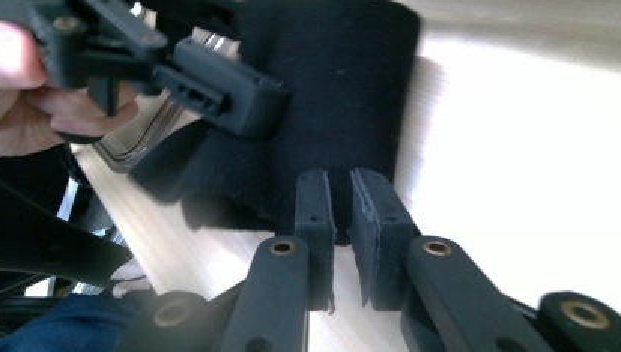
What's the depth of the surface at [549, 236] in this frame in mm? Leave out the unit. 95
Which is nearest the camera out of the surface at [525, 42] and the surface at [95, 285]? surface at [525, 42]
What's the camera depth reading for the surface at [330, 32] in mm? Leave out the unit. 116
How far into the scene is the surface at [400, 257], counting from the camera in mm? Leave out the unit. 69
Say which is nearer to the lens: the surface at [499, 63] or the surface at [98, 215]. surface at [499, 63]
